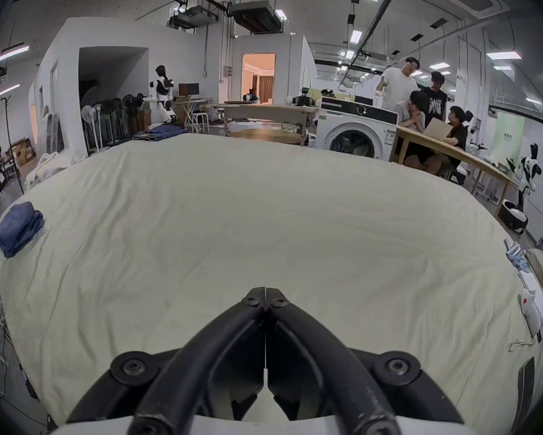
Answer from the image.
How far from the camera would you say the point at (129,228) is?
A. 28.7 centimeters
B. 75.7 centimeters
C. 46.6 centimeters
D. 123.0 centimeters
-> A. 28.7 centimeters
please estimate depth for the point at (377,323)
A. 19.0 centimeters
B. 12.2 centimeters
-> A. 19.0 centimeters
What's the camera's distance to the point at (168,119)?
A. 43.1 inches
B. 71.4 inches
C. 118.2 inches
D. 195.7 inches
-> C. 118.2 inches
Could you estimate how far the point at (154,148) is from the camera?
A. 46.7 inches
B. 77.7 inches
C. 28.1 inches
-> C. 28.1 inches
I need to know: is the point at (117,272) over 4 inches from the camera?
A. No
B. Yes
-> B. Yes
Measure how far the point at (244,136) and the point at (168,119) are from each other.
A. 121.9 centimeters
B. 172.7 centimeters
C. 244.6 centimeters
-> C. 244.6 centimeters
